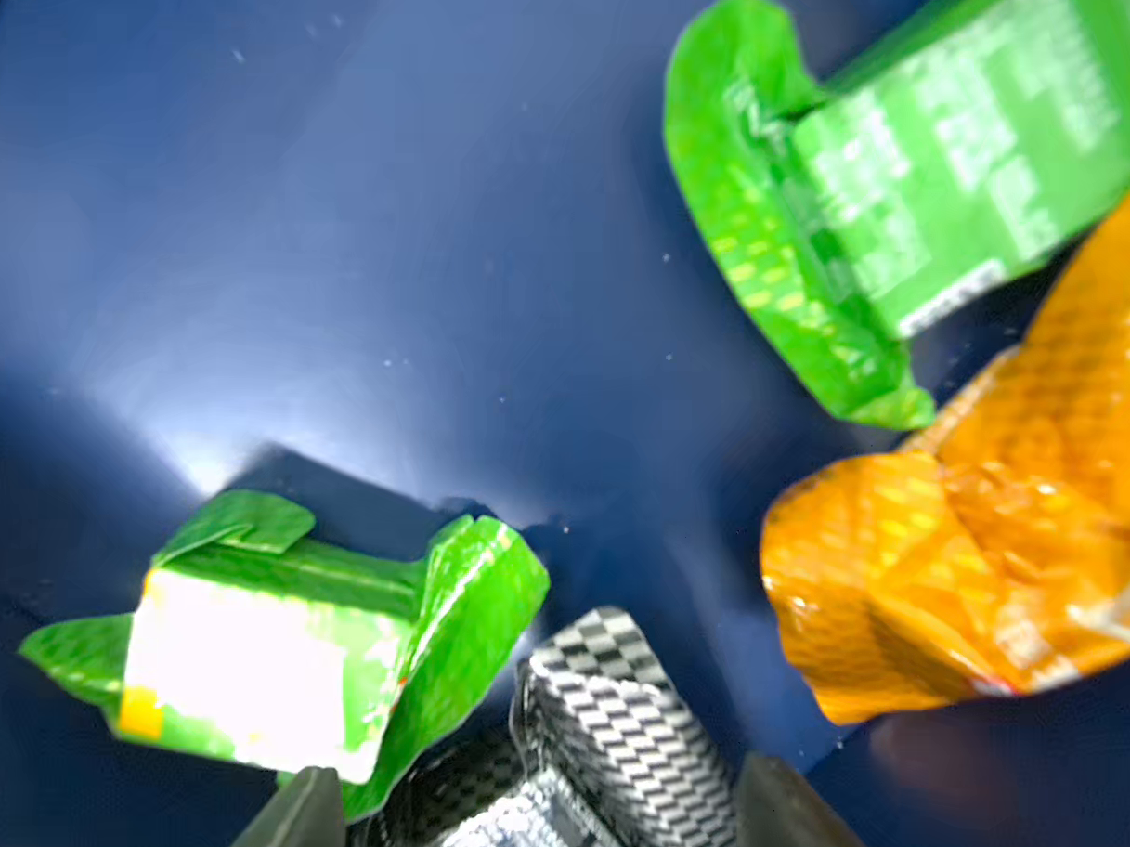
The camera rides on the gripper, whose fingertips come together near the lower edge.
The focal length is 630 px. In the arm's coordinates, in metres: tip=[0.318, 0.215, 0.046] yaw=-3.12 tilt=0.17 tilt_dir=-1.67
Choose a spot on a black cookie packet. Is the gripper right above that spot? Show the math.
Black cookie packet: at (628, 724)
Going straight down, the gripper lands at: (535, 733)
Gap right in the image: about 0.015 m
Gap up in the image: about 0.005 m
Image right, in the arm's axes = (cos(yaw), sin(yaw)) = (cos(-3.12), sin(-3.12)) = (-1.000, -0.022)
Image up, in the arm's axes = (-sin(yaw), cos(yaw)) = (0.022, -1.000)
Move = gap right * image right + gap up * image up = 0.015 * (-1.000, -0.022) + 0.005 * (0.022, -1.000) = (-0.015, -0.005) m
Target = tip + move = (0.318, 0.215) + (-0.015, -0.005) = (0.303, 0.210) m
Distance to move = sqrt((-0.015)^2 + (-0.005)^2) = 0.016 m
Lined up (within 0.02 m)? 0.016 < 0.02, so yes
